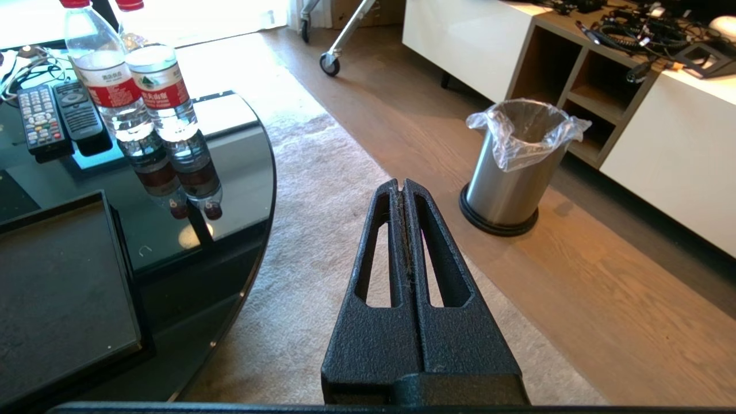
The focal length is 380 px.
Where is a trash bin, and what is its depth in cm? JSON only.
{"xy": [530, 128], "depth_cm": 99.5}
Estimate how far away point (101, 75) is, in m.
0.505
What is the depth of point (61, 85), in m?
0.666
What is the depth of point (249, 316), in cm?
86.2
